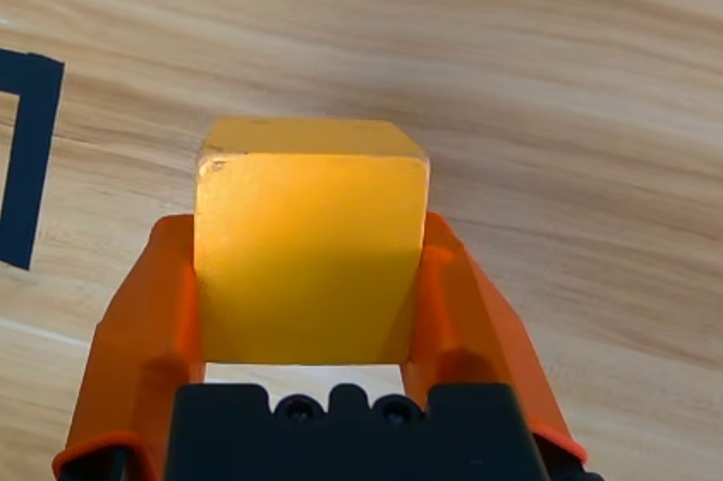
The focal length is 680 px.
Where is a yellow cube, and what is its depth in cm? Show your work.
Pixel: (311, 207)
Edges: (194, 239), (419, 244)
Apparent span = sqrt((419 - 194)**2 + (244 - 239)**2) = 225 px
Actual span ~ 4.1 cm
Distance from the camera = focal length * actual span / apparent span = 680 * 4.1 / 225 = 12.4 cm
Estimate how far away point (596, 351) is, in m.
0.288
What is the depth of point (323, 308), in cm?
12.6
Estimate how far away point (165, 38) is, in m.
0.304
